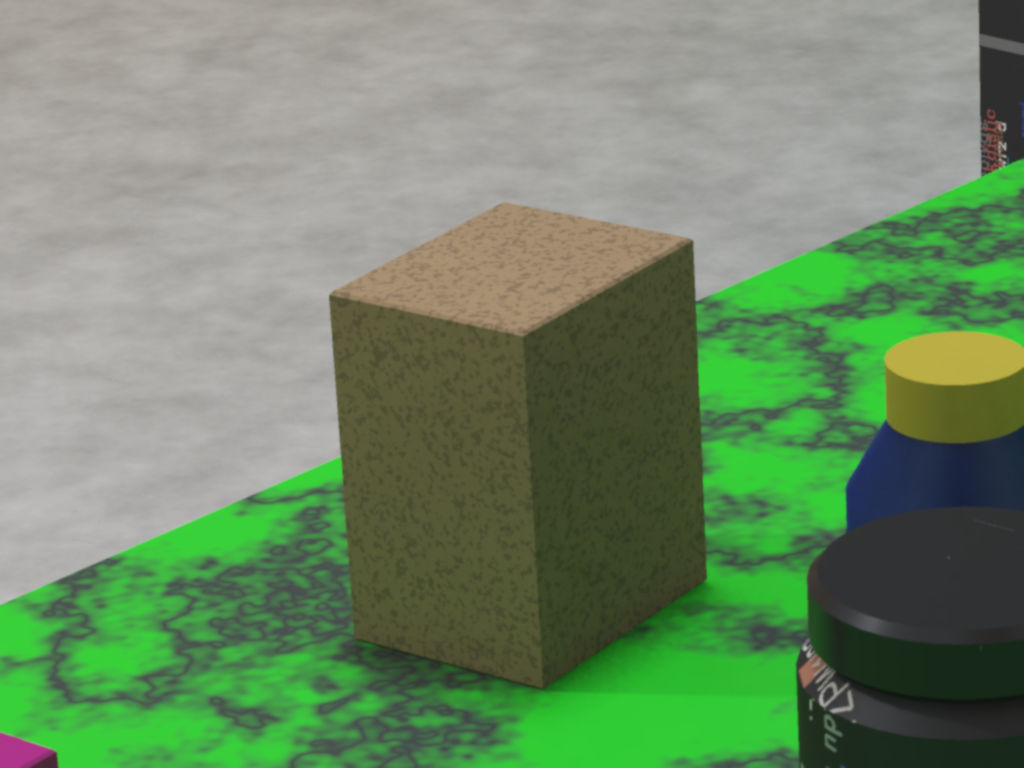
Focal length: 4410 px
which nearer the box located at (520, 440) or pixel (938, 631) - pixel (938, 631)
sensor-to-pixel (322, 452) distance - 279.3 centimeters
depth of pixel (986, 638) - 79.7 centimeters
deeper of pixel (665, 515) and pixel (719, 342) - pixel (719, 342)
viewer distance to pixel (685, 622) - 104.0 centimeters
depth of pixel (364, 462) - 101.8 centimeters
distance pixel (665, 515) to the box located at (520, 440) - 6.4 centimeters
